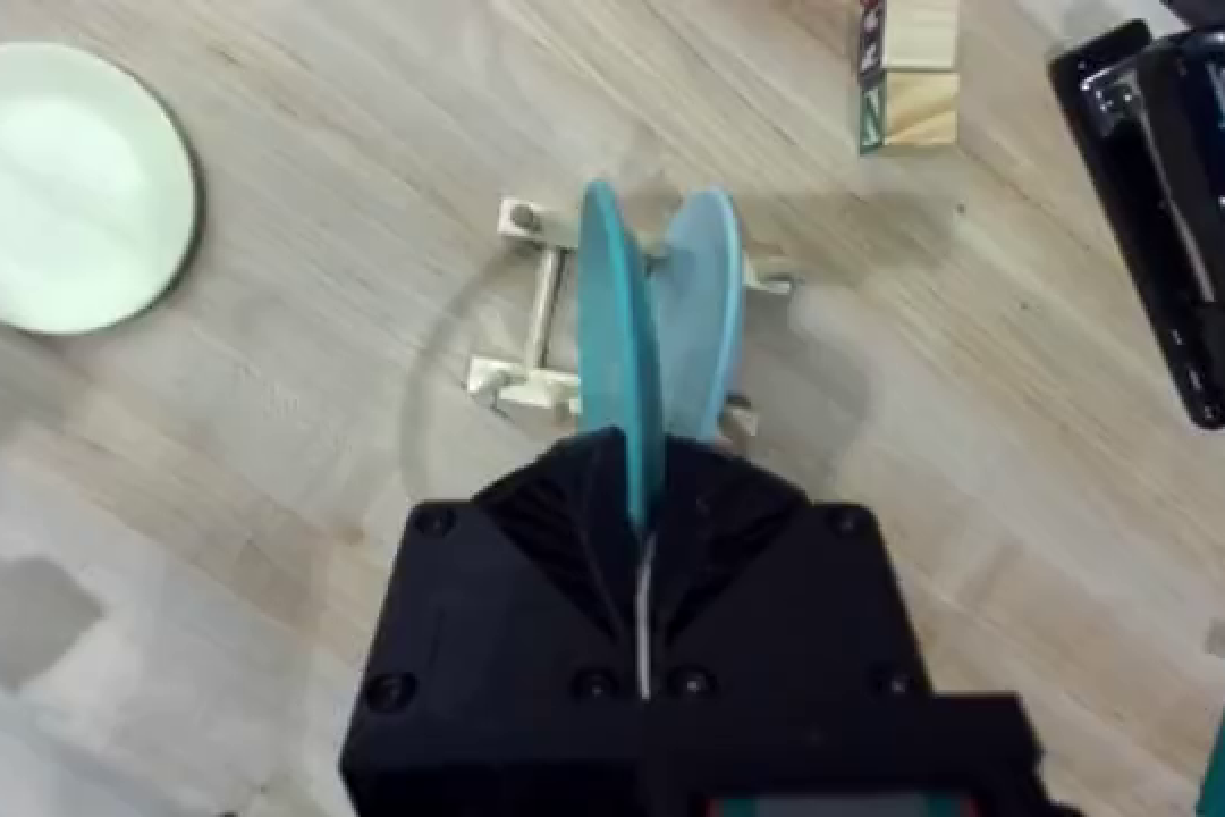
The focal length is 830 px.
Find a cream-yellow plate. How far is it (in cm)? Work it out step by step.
Position in the image: (46, 173)
Edges: (47, 44), (47, 332)
Apparent span = 332 - 44 = 288 px
Real span ≈ 11.5 cm
Depth = focal length · real span / apparent span = 830 · 11.5 / 288 = 33.1 cm
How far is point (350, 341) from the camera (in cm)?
35.9
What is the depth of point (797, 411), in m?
0.376
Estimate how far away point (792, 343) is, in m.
0.371
